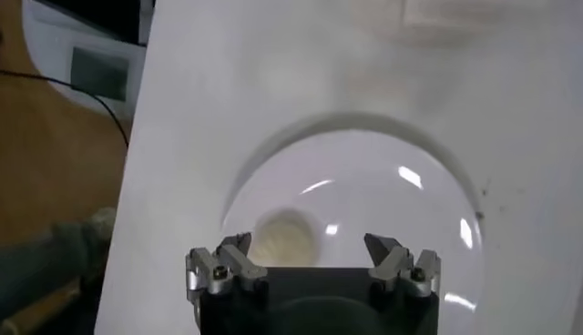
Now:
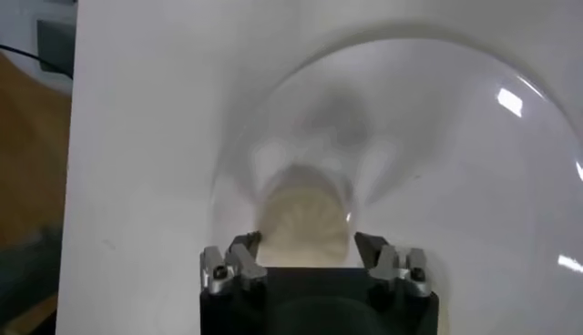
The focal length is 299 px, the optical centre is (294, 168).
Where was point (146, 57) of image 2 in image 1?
[183, 121]
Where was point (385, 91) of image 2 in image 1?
[346, 159]
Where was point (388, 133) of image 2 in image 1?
[347, 187]
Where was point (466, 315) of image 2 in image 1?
hidden
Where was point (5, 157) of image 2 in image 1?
[23, 158]
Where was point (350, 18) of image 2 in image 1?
[327, 106]
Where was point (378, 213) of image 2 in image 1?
[337, 242]
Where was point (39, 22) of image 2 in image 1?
[75, 49]
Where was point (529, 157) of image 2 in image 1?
[443, 211]
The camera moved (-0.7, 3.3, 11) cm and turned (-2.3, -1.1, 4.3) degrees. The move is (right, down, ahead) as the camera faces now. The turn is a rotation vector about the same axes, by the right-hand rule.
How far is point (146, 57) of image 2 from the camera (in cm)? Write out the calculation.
Same point in image 1: (183, 121)
Lens distortion: small
Corrected for the turn = (183, 121) rotated by (2.3, 1.1, -4.3) degrees = (185, 117)
Parallax in y = 117 − 57 = 60 px
Pixels from centre = 117 − 168 = -51 px
Depth = (focal length × move down − pixels from centre × move ahead) ÷ parallax = (299 × 3.3 − (-51) × 11) ÷ 60 = (986.7 − (-561)) ÷ 60 = 1547.7 ÷ 60 = 25.8 cm
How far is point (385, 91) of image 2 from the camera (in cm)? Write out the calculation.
Same point in image 1: (346, 159)
Lens distortion: small
Corrected for the turn = (346, 159) rotated by (2.3, 1.1, -4.3) degrees = (351, 143)
Parallax in y = 143 − 91 = 52 px
Pixels from centre = 143 − 168 = -25 px
Depth = (focal length × move down − pixels from centre × move ahead) ÷ parallax = (299 × 3.3 − (-25) × 11) ÷ 52 = (986.7 − (-275)) ÷ 52 = 1261.7 ÷ 52 = 24.3 cm
